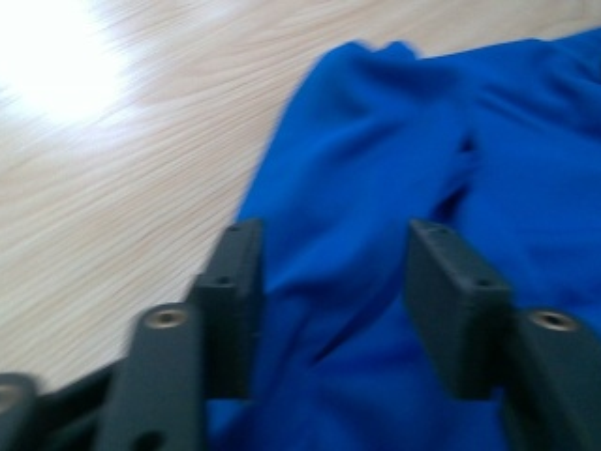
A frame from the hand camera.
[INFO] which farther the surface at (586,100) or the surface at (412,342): surface at (586,100)
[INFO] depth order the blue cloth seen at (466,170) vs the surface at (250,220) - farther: blue cloth seen at (466,170)
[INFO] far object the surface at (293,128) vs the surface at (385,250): surface at (293,128)
